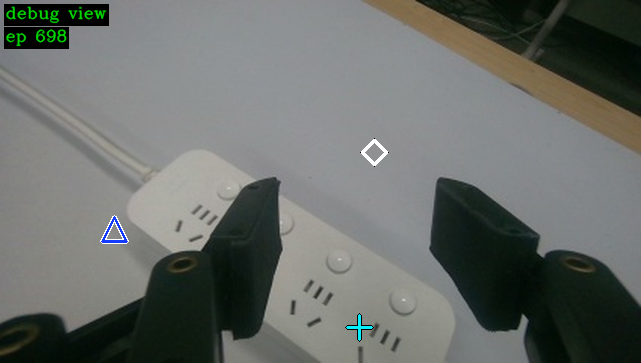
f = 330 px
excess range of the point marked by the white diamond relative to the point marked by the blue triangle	6 centimetres
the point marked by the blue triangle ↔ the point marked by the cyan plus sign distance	17 centimetres
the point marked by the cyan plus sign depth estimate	17 centimetres
